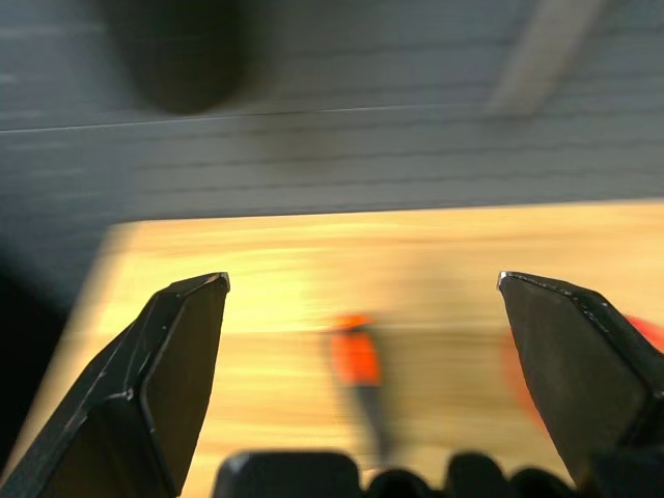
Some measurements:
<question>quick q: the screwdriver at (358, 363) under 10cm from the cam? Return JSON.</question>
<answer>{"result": false}</answer>
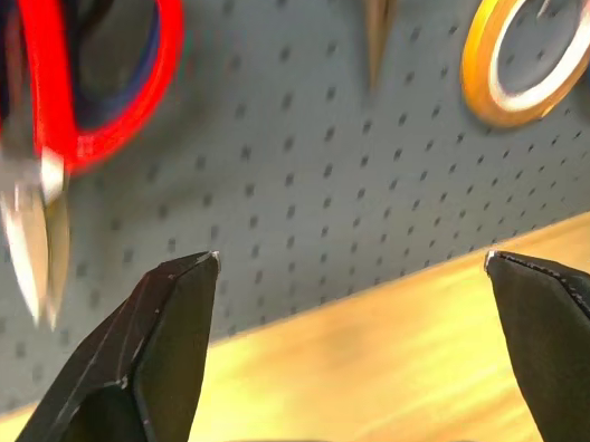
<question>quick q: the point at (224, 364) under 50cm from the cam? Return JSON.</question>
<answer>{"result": true}</answer>
